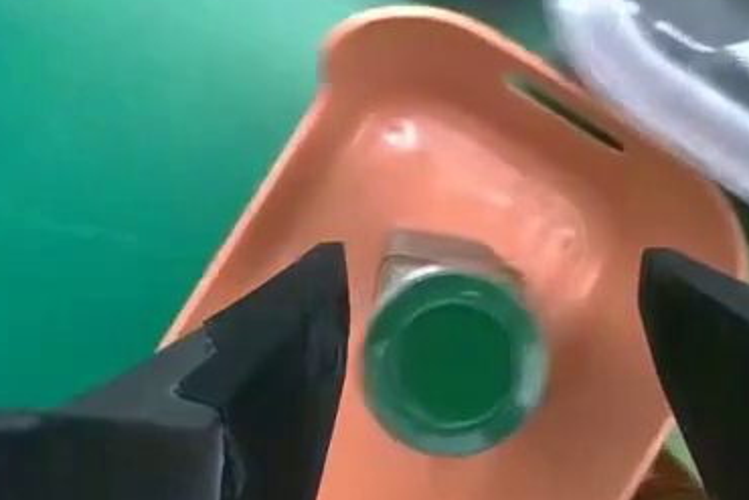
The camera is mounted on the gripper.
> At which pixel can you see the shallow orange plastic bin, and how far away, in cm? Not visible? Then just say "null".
(x=391, y=142), 26.2 cm
